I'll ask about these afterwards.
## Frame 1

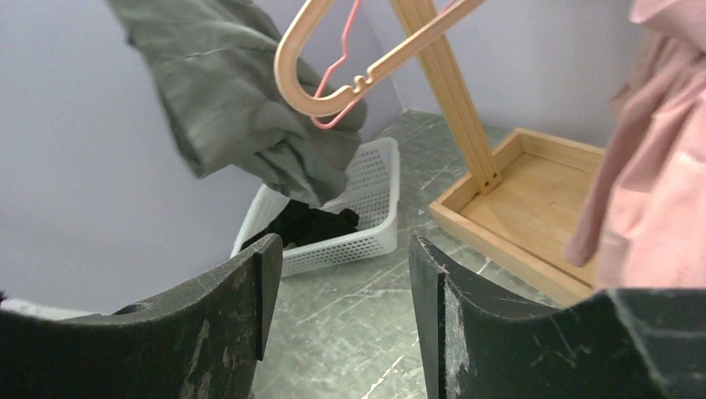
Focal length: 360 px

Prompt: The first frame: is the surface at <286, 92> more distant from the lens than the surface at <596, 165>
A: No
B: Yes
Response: A

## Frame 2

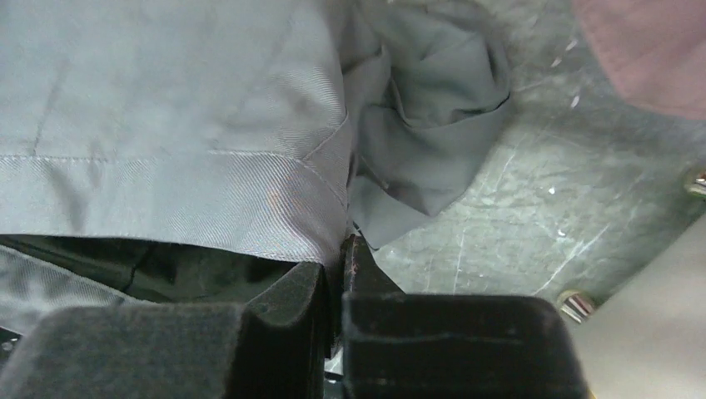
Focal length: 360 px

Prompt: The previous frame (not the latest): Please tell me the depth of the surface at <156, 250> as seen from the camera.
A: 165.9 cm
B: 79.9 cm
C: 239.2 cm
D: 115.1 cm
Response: B

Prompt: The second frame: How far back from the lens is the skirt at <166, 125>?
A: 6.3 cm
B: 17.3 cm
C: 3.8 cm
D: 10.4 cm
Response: B

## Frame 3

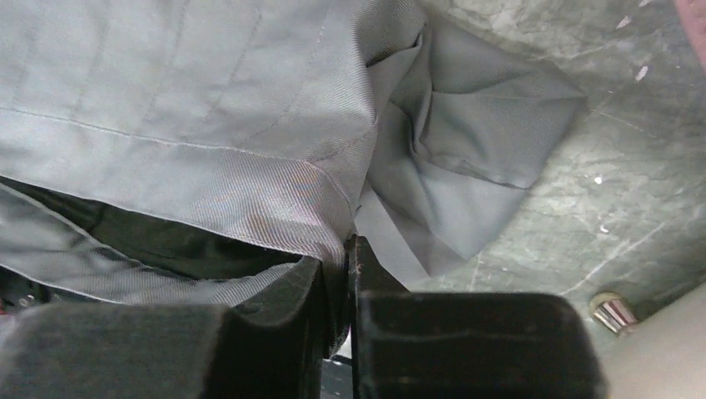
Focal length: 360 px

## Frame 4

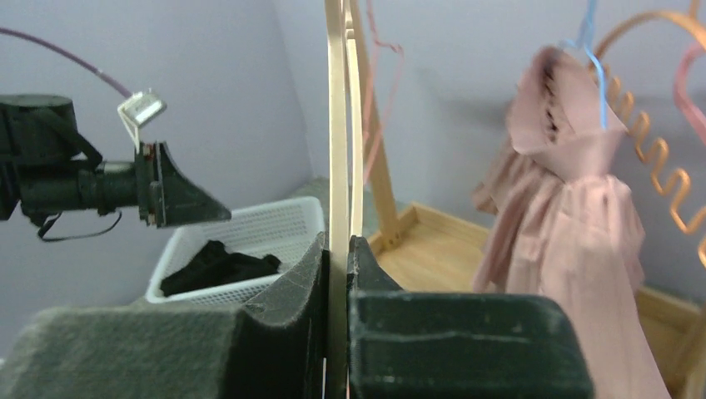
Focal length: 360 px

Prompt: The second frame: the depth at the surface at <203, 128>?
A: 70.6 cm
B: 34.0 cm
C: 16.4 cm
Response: C

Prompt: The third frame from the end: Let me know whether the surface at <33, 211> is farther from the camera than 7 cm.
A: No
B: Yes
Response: B

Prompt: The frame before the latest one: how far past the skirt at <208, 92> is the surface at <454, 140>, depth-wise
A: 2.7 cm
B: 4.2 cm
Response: B

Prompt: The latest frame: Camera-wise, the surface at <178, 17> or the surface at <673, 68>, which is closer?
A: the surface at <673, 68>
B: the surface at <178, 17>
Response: A

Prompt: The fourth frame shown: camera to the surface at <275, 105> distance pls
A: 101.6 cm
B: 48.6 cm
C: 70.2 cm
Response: A

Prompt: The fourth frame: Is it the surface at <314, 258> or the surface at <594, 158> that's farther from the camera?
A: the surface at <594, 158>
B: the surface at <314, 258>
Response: A

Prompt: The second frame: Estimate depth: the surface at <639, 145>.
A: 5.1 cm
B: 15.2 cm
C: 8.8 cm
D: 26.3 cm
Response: D

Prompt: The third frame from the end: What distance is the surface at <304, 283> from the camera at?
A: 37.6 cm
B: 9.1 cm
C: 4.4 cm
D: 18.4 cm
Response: B

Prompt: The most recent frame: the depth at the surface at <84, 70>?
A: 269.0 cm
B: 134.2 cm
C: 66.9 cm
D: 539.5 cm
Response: C

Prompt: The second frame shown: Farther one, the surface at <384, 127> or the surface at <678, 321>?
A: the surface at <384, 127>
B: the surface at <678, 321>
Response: A

